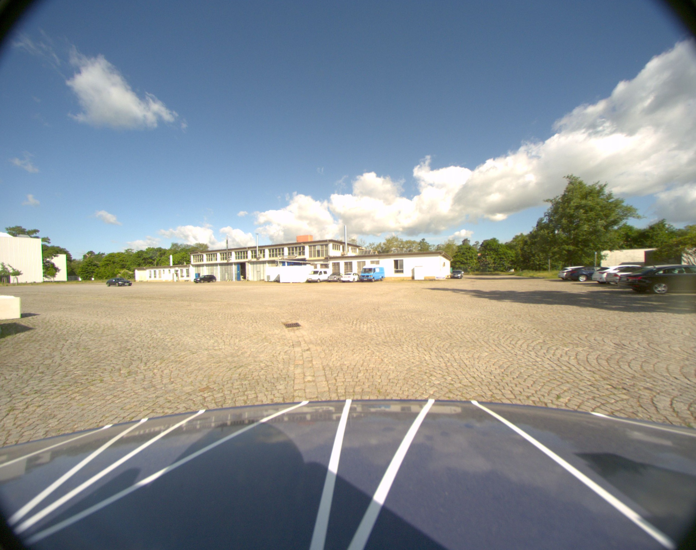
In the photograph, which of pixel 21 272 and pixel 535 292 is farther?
pixel 21 272

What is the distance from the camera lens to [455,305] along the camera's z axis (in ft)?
35.7

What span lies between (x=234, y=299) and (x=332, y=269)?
91.4 feet

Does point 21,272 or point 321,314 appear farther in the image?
point 21,272

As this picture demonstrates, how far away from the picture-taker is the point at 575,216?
28.2m

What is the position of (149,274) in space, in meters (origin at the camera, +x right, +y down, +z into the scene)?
(-57.15, -0.96, 69.87)

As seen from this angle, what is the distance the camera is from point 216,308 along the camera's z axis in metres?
12.6

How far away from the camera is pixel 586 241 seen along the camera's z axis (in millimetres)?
28345

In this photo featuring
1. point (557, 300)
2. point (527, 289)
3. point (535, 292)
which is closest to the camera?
point (557, 300)

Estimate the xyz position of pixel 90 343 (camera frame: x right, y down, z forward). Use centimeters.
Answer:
(-644, 163, 609)

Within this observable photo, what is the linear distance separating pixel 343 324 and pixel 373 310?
2384mm

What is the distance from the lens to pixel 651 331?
5.64m

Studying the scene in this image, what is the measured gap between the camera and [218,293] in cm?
2066

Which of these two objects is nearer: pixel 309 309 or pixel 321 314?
pixel 321 314

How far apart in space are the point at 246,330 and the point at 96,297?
23.0 meters

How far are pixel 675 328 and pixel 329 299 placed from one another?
12.2 metres

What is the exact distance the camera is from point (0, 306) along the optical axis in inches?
352

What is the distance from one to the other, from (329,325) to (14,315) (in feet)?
39.7

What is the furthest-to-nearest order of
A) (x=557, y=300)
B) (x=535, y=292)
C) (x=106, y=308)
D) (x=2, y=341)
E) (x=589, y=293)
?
1. (x=535, y=292)
2. (x=589, y=293)
3. (x=106, y=308)
4. (x=557, y=300)
5. (x=2, y=341)

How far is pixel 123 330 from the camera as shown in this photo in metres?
7.42

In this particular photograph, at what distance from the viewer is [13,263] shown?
73.8 m

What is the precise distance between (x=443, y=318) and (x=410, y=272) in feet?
101

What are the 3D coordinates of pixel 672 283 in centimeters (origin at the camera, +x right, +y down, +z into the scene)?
(1611, 31, 1218)
